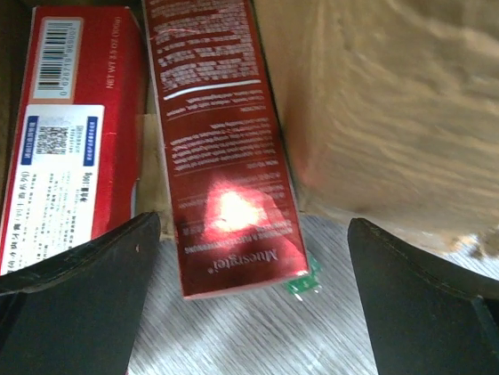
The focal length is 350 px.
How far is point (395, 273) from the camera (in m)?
0.10
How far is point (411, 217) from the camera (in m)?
0.13
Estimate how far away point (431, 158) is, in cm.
8.5
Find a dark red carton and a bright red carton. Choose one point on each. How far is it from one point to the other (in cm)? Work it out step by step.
Dark red carton: pixel (217, 148), depth ~ 15.9 cm
Bright red carton: pixel (70, 148), depth ~ 15.8 cm
Difference across the image ~ 6.7 cm
Depth difference = 15.9 - 15.8 = 0.1 cm
Straight-line distance = sqrt(difference across the image**2 + depth difference**2) = sqrt(6.7**2 + 0.1**2) = 6.7 cm
